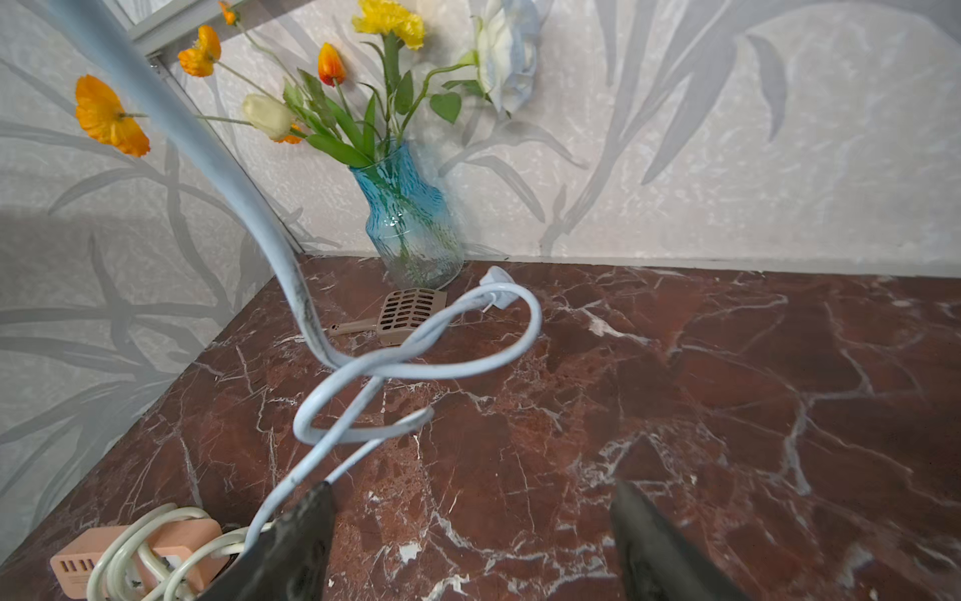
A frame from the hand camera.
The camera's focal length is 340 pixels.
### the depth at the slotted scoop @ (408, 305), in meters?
0.497 meters, roughly.

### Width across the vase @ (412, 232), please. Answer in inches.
About 4.7 inches, judging by the image.

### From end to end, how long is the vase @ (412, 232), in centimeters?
My estimate is 18.9 centimeters.

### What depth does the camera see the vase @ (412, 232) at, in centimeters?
47.2 centimeters or so.

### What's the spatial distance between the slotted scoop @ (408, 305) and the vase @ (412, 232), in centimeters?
I'd say 9.9 centimeters.

